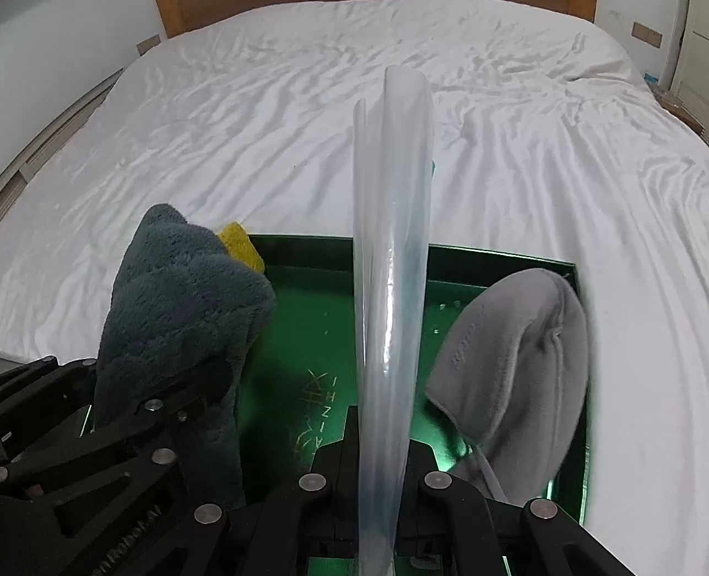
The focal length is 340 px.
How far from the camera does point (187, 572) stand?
0.04 m

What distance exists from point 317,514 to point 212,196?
248 millimetres

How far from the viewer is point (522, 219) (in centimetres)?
19.8

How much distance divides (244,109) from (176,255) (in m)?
0.32

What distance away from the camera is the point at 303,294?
7.56 inches

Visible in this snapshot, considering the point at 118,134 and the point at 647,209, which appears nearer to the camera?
the point at 647,209

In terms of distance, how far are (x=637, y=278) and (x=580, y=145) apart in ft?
0.53

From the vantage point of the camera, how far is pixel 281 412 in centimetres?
15.4

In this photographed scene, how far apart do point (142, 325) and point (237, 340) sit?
0.04 meters

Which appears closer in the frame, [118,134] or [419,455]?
[419,455]

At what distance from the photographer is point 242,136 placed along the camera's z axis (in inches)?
12.56

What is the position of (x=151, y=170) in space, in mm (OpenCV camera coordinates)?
(-217, -132, 316)

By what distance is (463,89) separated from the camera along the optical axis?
34.0 cm

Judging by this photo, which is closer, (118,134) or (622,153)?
(622,153)

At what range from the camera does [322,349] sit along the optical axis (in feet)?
0.56

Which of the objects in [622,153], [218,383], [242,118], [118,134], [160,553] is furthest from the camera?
[118,134]

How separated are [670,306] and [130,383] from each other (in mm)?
274

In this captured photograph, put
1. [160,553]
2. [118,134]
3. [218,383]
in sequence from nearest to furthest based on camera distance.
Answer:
[160,553]
[218,383]
[118,134]

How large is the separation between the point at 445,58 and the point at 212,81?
1.312ft

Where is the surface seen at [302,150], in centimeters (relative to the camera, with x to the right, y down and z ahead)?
(-4.4, -11.6, 27.7)

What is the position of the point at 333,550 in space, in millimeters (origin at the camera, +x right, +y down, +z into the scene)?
(-6, 57, 61)

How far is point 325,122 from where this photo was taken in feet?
1.01

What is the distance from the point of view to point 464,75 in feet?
1.23
